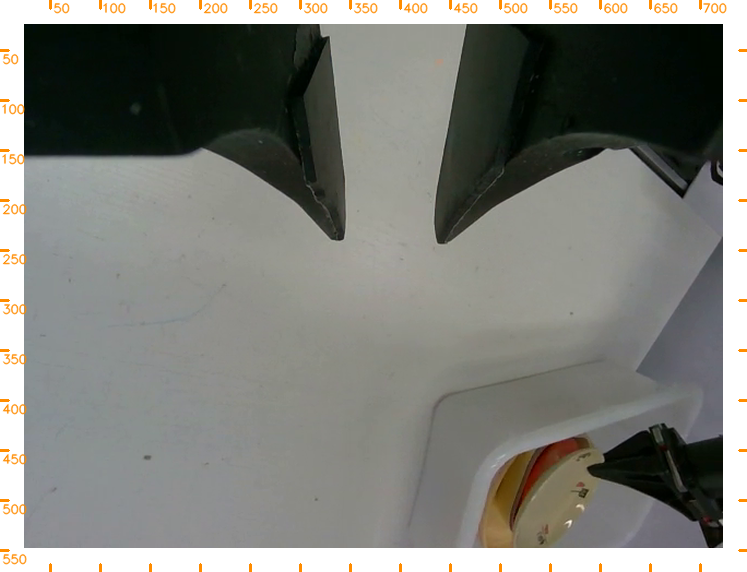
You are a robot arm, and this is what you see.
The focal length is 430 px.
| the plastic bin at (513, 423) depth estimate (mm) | 462 |
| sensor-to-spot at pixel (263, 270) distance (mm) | 367 |
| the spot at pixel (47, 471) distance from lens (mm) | 353 |
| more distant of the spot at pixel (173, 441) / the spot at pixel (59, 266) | spot at pixel (173, 441) |
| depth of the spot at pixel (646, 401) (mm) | 513 |
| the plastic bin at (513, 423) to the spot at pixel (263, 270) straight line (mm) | 311 |
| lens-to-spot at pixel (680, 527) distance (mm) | 659 |
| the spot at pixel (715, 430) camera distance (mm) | 657 |
